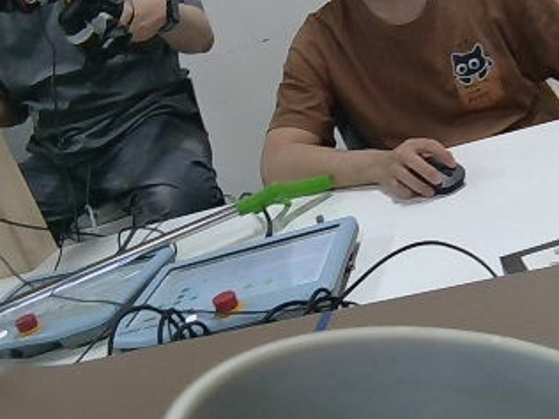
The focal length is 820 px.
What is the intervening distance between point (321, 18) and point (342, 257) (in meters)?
0.694

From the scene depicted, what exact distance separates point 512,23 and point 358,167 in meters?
0.434

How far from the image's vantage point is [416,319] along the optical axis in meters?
0.624

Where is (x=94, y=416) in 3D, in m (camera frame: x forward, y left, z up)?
(0.671, 0.149, -0.168)

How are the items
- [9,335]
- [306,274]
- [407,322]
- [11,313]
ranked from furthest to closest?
[11,313]
[9,335]
[306,274]
[407,322]

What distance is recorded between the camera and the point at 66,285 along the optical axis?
1242 millimetres

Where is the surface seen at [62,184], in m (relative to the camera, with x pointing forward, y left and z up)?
(1.862, 0.479, 0.054)

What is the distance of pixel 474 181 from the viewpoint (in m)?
1.145

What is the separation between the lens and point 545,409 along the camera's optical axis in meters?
0.155

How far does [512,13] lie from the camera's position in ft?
4.747

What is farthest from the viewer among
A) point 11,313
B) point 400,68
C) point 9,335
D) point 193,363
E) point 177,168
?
point 177,168

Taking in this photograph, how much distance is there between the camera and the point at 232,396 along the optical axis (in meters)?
0.145

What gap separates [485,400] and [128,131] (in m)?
1.716

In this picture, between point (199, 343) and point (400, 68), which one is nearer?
point (199, 343)

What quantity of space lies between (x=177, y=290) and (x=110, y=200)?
75.0cm

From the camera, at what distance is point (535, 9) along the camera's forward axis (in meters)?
1.431

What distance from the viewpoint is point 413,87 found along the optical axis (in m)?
1.490

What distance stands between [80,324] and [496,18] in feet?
2.918

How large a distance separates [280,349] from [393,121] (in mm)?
1383

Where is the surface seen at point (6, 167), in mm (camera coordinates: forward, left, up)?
(1539, 497, 77)

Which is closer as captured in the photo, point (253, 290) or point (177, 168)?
point (253, 290)

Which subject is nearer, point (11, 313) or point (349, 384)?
point (349, 384)

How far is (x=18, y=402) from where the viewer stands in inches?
29.52
